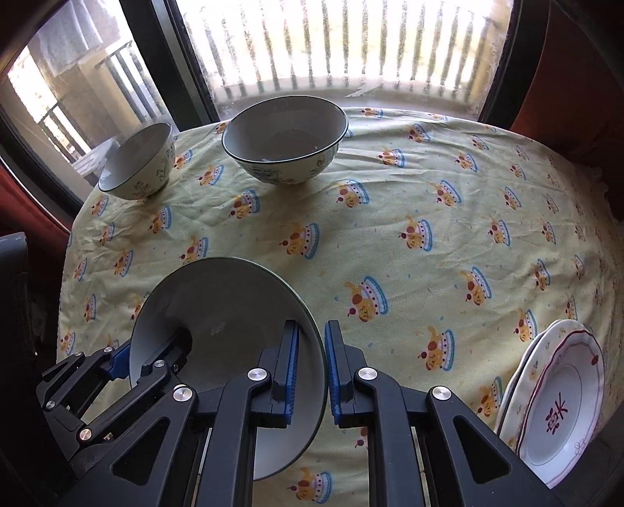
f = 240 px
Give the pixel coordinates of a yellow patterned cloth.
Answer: (429, 234)
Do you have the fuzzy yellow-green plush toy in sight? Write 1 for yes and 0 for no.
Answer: 0
